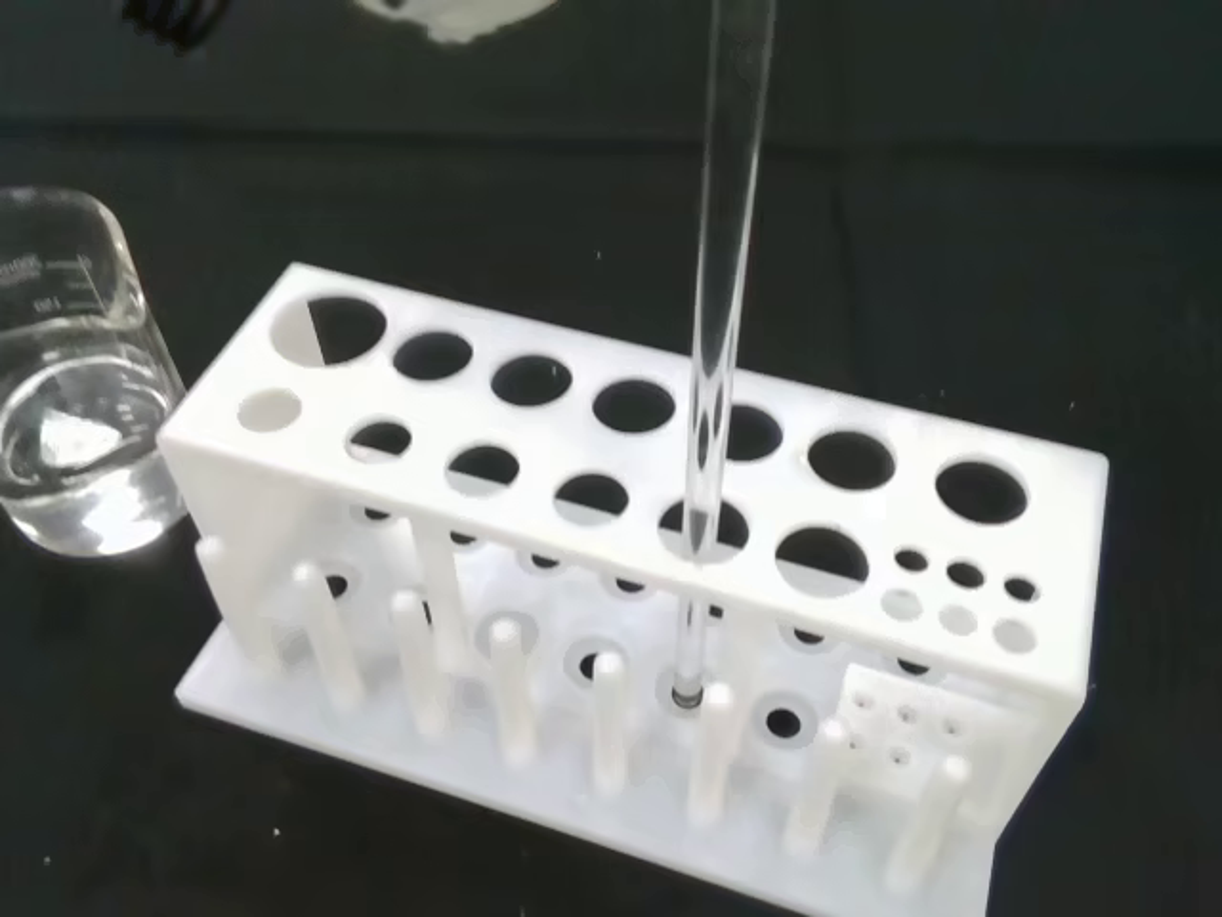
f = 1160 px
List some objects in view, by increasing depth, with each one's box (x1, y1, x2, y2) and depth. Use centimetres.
clear glass tube: [672, 0, 775, 709], 15.0 cm
white object: [785, 718, 853, 856], 26.8 cm
white object: [592, 651, 628, 795], 27.4 cm
white object: [886, 757, 972, 894], 28.1 cm
white object: [687, 682, 737, 825], 28.1 cm
white object: [160, 266, 1107, 917], 29.7 cm
white object: [391, 590, 451, 737], 30.9 cm
white object: [290, 562, 365, 711], 31.9 cm
white object: [197, 537, 283, 674], 32.3 cm
clear glass beaker: [0, 187, 185, 556], 32.8 cm

